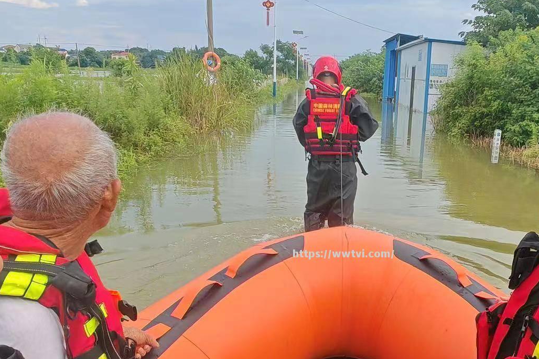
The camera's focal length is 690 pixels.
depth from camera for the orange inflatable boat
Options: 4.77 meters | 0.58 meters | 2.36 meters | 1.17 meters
2.36 meters
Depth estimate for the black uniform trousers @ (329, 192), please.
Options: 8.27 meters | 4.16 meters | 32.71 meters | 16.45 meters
4.16 meters
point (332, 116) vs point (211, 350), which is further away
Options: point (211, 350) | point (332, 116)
point (332, 116)
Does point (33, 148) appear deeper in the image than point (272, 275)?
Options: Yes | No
No
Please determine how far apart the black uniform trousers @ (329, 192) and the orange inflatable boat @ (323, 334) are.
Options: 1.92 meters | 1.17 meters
1.92 meters
